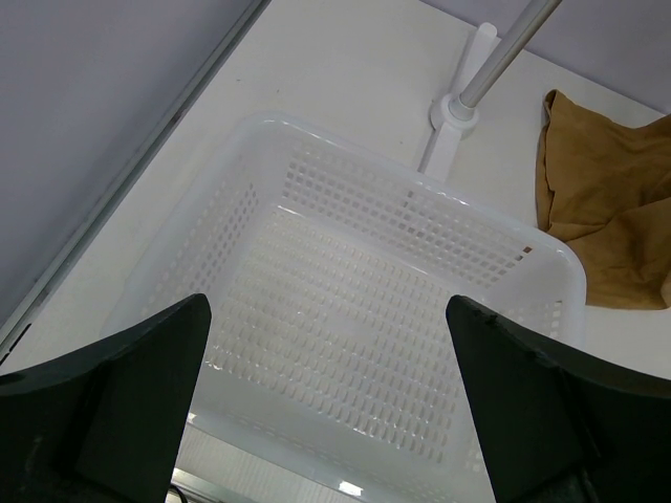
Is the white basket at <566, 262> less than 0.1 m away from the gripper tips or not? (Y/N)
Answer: N
